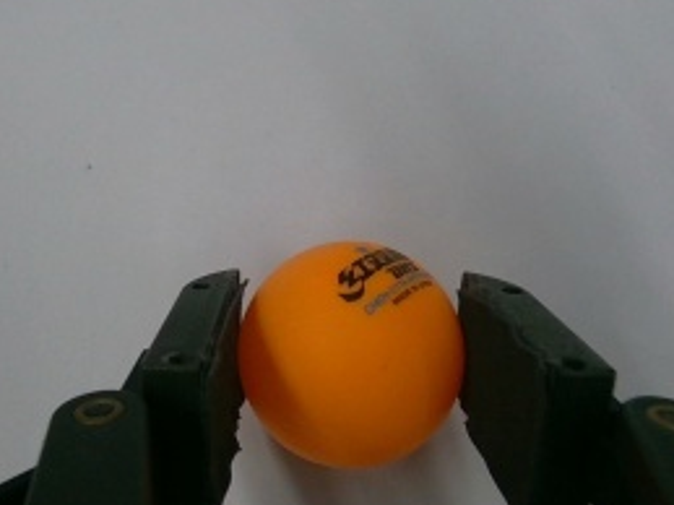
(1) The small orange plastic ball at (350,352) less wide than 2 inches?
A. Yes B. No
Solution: A. Yes
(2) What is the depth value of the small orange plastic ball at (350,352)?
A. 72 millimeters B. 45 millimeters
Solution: A. 72 millimeters
